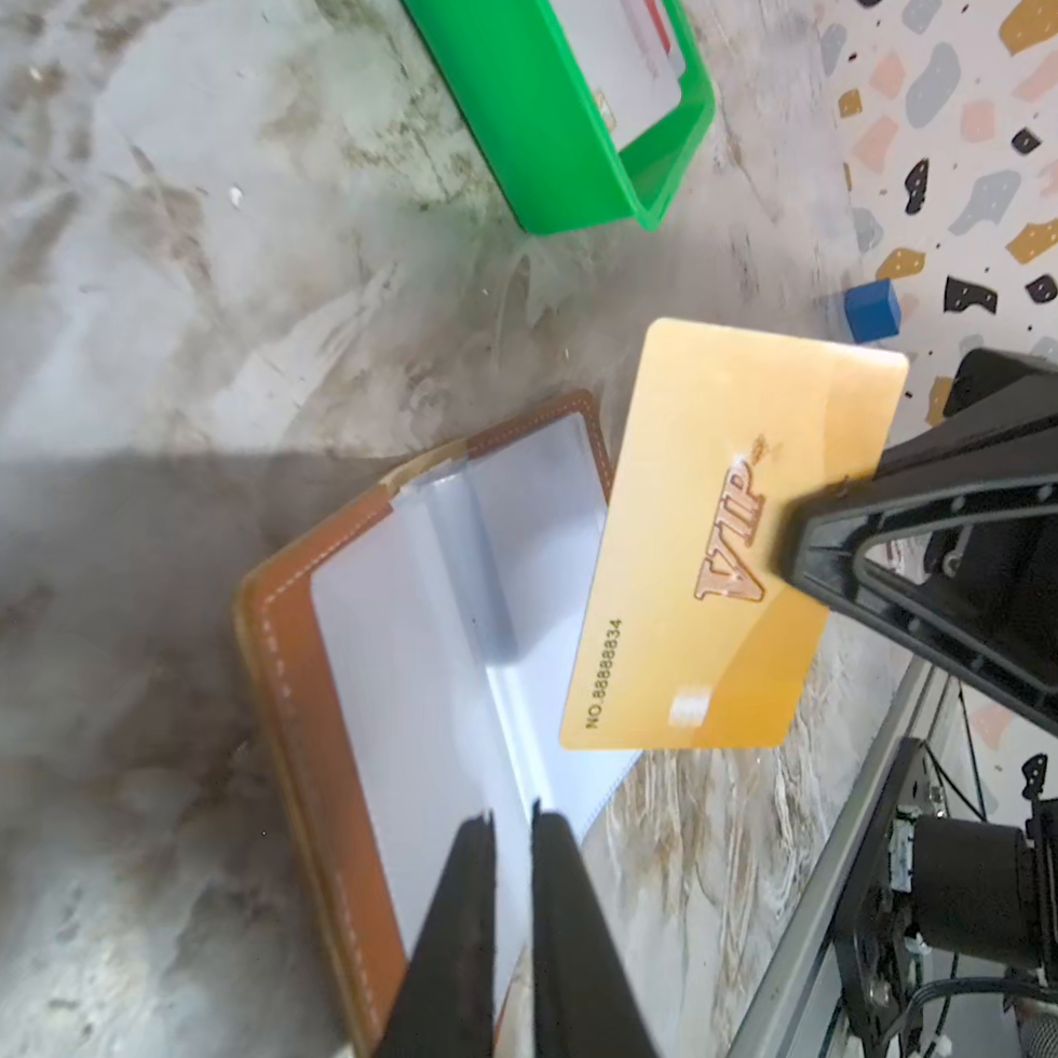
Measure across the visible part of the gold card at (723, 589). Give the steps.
True size ≈ 8.5 cm
Edges: (688, 748), (780, 336)
Apparent size = √((780 - 688)² + (748 - 336)²) = 422 px
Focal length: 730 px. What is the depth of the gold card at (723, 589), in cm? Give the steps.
Depth = focal length · true size / apparent size = 730 · 8.5 / 422 = 14.7 cm
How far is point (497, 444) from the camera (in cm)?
18.9
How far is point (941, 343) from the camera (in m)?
0.651
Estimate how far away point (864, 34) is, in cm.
64.9
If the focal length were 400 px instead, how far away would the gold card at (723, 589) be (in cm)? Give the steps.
Depth = focal length · true size / apparent size = 400 · 8.5 / 422 = 8.1 cm
